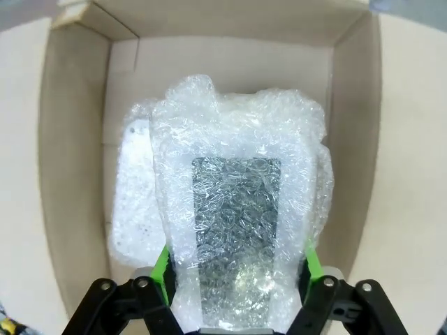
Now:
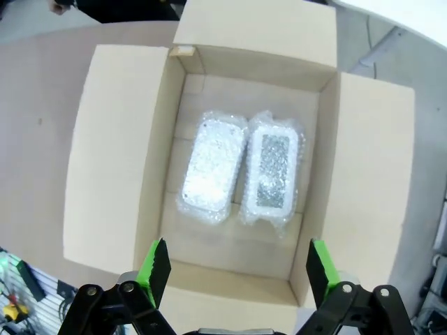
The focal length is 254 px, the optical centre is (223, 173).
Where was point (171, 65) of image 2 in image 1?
[65, 39]
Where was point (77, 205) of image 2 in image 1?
out of view
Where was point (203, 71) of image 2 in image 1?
[133, 34]
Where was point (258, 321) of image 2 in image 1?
out of view
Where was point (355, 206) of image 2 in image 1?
[395, 271]
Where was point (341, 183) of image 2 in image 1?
[376, 239]
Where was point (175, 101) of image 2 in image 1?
[94, 90]
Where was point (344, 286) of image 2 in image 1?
on the gripper
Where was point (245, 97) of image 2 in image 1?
[204, 66]
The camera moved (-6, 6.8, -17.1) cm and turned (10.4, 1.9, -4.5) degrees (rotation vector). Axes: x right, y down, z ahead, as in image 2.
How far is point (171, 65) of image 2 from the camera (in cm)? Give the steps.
Same point in image 1: (65, 39)
Lens distortion: too large to triangulate
Depth by eye ~ 35.8 cm
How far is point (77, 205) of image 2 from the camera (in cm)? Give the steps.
Same point in image 1: out of view, so can't triangulate
Depth by eye ~ 33.0 cm
